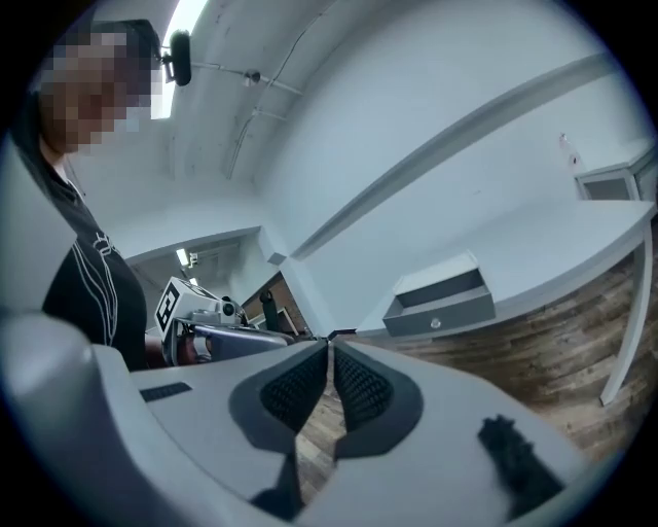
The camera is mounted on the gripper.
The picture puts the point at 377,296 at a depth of 1623 millimetres.
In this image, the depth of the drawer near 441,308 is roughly 242 millimetres.
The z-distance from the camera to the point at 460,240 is 980 millimetres.
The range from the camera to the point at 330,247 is 1838 millimetres.
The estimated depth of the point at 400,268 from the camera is 1369 millimetres.
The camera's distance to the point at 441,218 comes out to 1028 millimetres.
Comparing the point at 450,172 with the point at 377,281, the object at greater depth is the point at 377,281.
